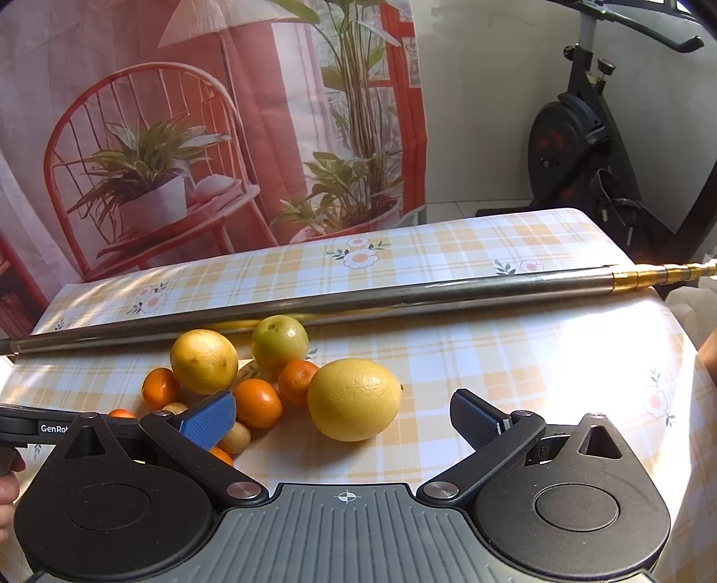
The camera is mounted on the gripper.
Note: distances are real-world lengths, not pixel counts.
Query: How far would I have to move to get from the point at (601,410) to the point at (374,48) in a straight line? Roughly is fine. Reply in plain English.
Result: The direct distance between the point at (601,410) and the point at (374,48) works out to 81 centimeters.
Query: I want to know how far the point at (558,166) is from the camera. Roughly is fine. Reply in plain English.
Result: The point at (558,166) appears at a camera distance of 85 centimeters.
Query: Depth reading at the point at (601,410)? Roughly is fine. Reply in plain English.
Result: The camera sees the point at (601,410) at a depth of 19 centimeters.
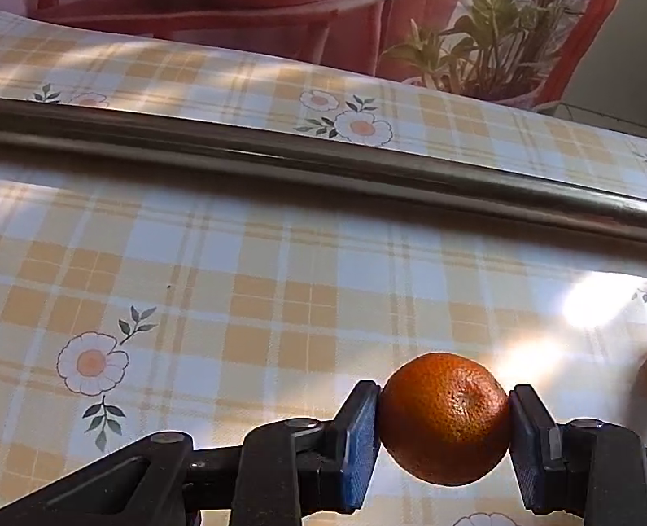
Query: How far would I have to move to get from the point at (483,269) to the point at (429,78) in a straight line? Roughly is fine. Reply in plain English.
Result: The direct distance between the point at (483,269) and the point at (429,78) works out to 60 centimeters.
Query: I want to know how far the point at (619,150) is from the camera. Roughly is fine. Reply in plain English.
Result: The point at (619,150) appears at a camera distance of 44 centimeters.
Query: Depth reading at the point at (75,8)? Roughly is fine. Reply in plain English.
Result: The camera sees the point at (75,8) at a depth of 50 centimeters.
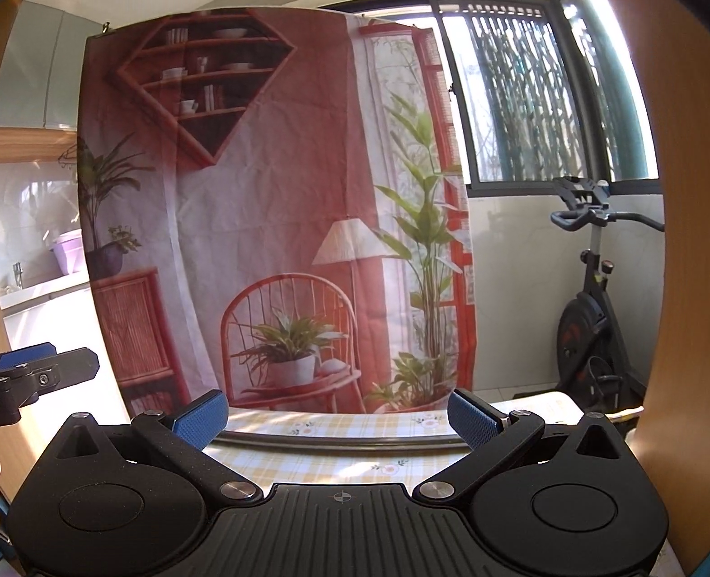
Query: How far would I have to move to get from the point at (537,191) to the point at (384,197) in a straight line? Roughly is fine. Reply in plain English.
Result: The direct distance between the point at (537,191) and the point at (384,197) works out to 95 centimeters.
Query: I want to know how far the point at (64,320) is from the camera. Roughly is fine. Reply in plain English.
Result: The point at (64,320) appears at a camera distance of 100 centimeters.
Query: Depth reading at the point at (317,395)? Roughly is fine. Reply in plain English.
Result: The camera sees the point at (317,395) at a depth of 100 centimeters.
